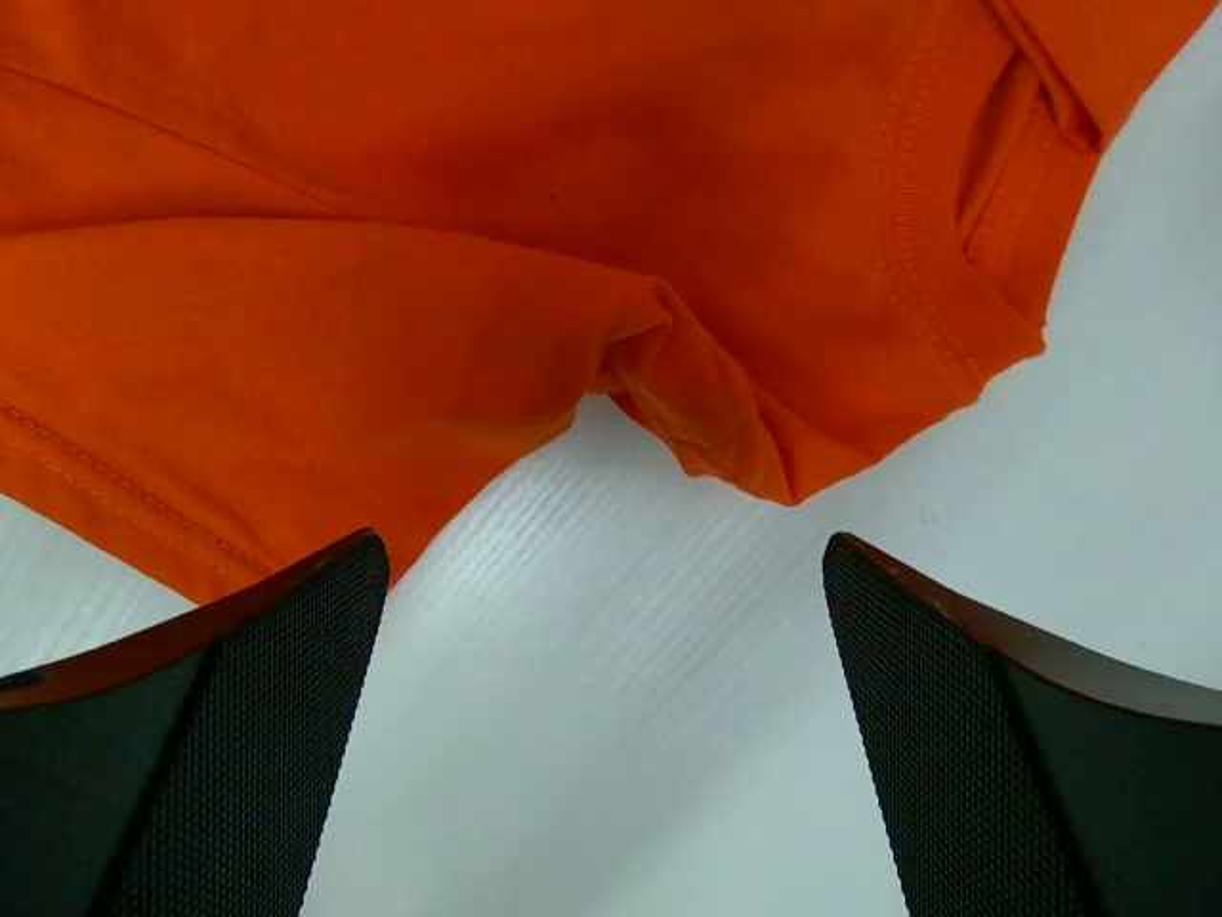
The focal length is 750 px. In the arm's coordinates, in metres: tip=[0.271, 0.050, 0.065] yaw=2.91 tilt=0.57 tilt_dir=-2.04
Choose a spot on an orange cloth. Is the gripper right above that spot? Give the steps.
Orange cloth: pixel (333, 249)
Spot straight below the gripper: (572, 460)
Error right in the picture ≈ -0.052 m
Error up in the picture ≈ 0.056 m
Picture right, in the arm's axes = (cos(yaw), sin(yaw)) = (cos(2.91), sin(2.91)) = (-0.973, 0.230)
Picture up, in the arm's axes = (-sin(yaw), cos(yaw)) = (-0.230, -0.973)
Move = error right × picture right + error up × picture up = -0.052 × (-0.973, 0.230) + 0.056 × (-0.230, -0.973) = (0.038, -0.066) m
New position = tip + move = (0.271, 0.050) + (0.038, -0.066) = (0.309, -0.016) m
Distance to move = √(0.038² + (-0.066)²) = 0.076 m
Lined up (within 0.02 m)? 0.076 ≥ 0.02, so no
